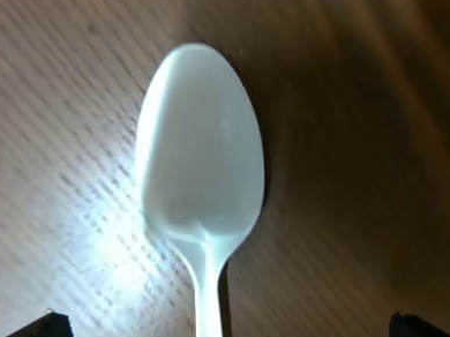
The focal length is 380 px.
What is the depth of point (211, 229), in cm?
11.8
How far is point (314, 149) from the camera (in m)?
0.107
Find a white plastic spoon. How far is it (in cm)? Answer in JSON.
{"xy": [199, 143], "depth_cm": 10.9}
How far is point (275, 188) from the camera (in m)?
0.112
